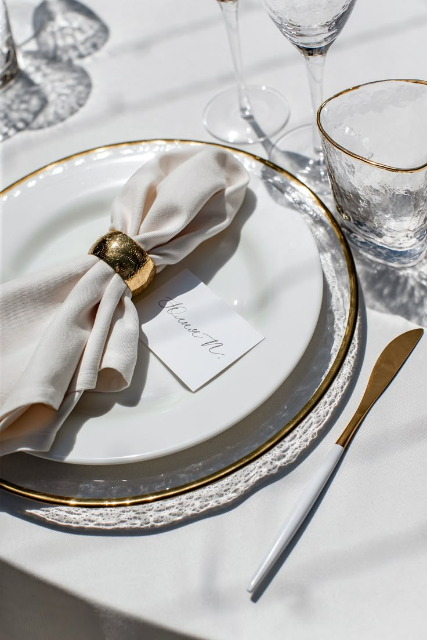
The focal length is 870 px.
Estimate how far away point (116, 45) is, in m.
0.852
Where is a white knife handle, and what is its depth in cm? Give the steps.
Pixel: (297, 515)
Edges: (250, 592), (340, 445)
Size in the image = √((340 - 250)² + (592 - 445)²) = 172 px
Actual size ≈ 10.2 cm
Distance from the camera = focal length · actual size / size in the image = 870 · 10.2 / 172 = 51.6 cm
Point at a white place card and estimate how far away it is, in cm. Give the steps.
Pixel: (192, 329)
Edges: (147, 295), (235, 359)
Size in the image = √((235 - 147)² + (359 - 295)²) = 109 px
Actual size ≈ 7.3 cm
Distance from the camera = focal length · actual size / size in the image = 870 · 7.3 / 109 = 58.3 cm
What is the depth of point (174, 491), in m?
0.524
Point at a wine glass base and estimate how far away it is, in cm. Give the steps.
Pixel: (249, 126)
Edges: (203, 122), (289, 109)
Size in the image = √((289 - 203)² + (122 - 109)²) = 87 px
Actual size ≈ 7.4 cm
Distance from the camera = focal length · actual size / size in the image = 870 · 7.4 / 87 = 74.0 cm
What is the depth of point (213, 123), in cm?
74.9
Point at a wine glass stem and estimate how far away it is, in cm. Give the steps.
Pixel: (315, 88)
Edges: (314, 48), (317, 155)
Size in the image = √((317 - 314)² + (155 - 48)²) = 107 px
Actual size ≈ 7.9 cm
Distance from the camera = focal length · actual size / size in the image = 870 · 7.9 / 107 = 64.2 cm
